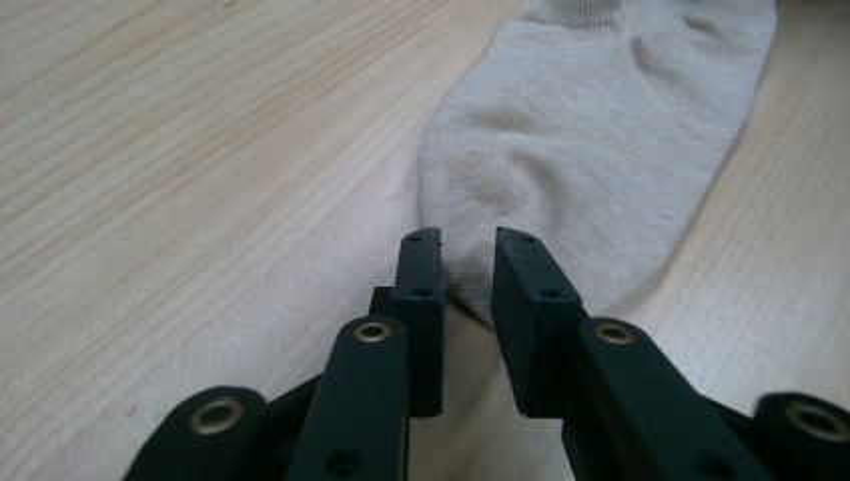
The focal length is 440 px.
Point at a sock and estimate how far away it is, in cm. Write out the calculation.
Position in the image: (586, 125)
Edges: (421, 162), (722, 162)
Span in pixels = 722 − 421 = 301 px
True span ≈ 8.9 cm
Distance from the camera = focal length × true span / span in pixels = 440 × 8.9 / 301 = 13.0 cm
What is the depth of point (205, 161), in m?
0.133
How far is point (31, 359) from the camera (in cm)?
10.5
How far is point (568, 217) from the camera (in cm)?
10.7
